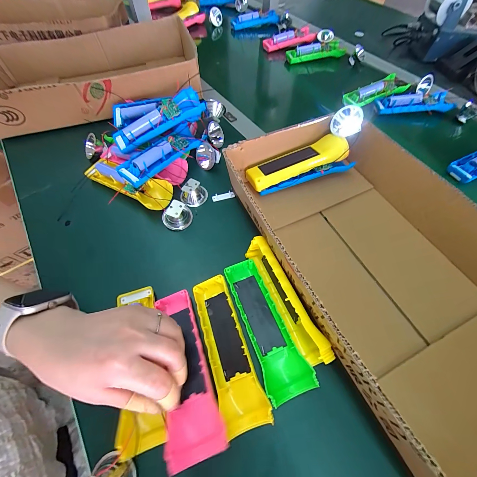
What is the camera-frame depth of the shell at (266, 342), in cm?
26.4
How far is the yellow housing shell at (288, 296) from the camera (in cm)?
26.3
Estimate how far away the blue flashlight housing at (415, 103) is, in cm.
47.8
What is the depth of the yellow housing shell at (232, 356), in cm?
25.0
